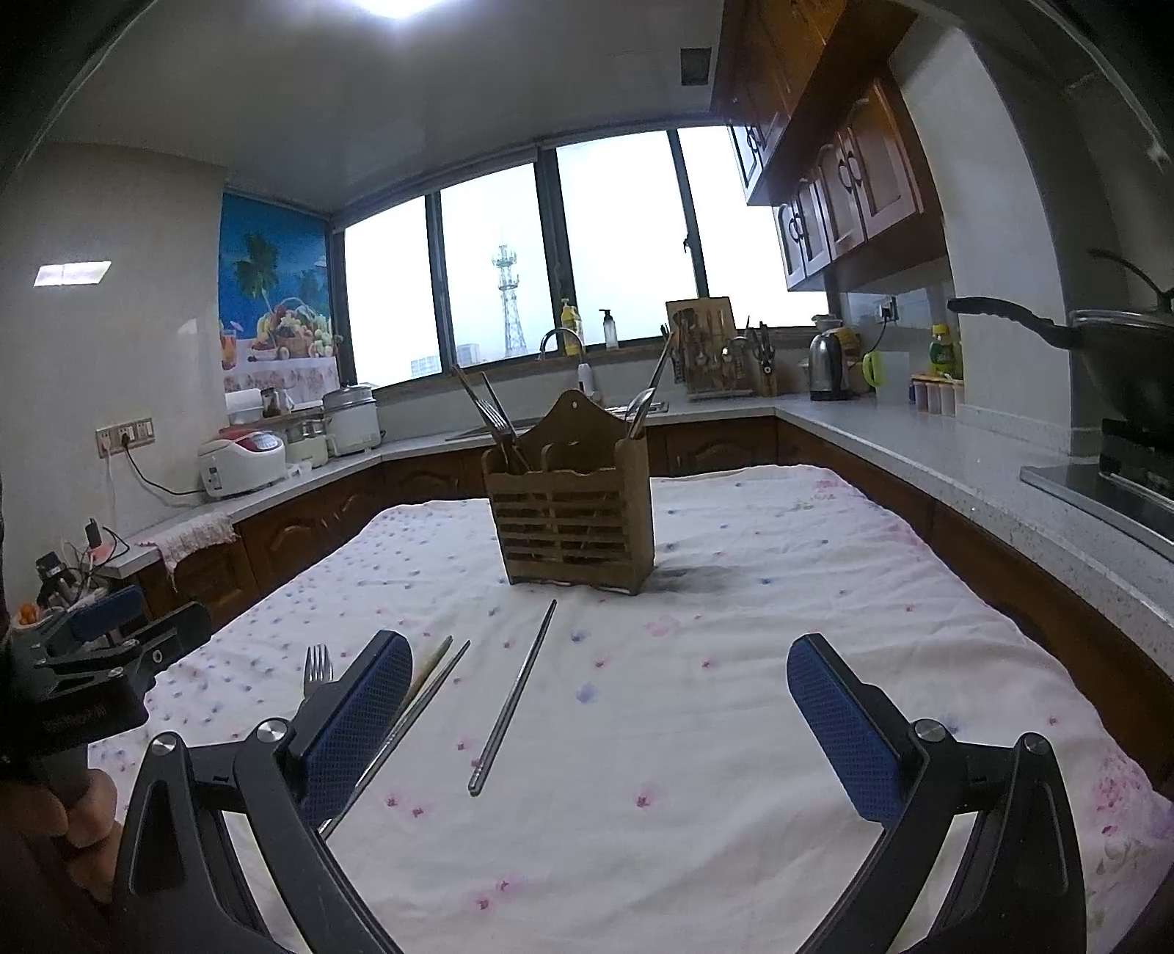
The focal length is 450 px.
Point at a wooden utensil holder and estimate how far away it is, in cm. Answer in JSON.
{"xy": [572, 521], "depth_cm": 38.5}
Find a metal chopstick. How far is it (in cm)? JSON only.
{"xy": [519, 684], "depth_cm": 27.6}
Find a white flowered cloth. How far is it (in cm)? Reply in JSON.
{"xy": [662, 803], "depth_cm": 17.0}
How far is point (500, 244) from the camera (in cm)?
183.4
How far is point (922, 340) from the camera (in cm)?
105.9
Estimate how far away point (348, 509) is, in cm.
131.4
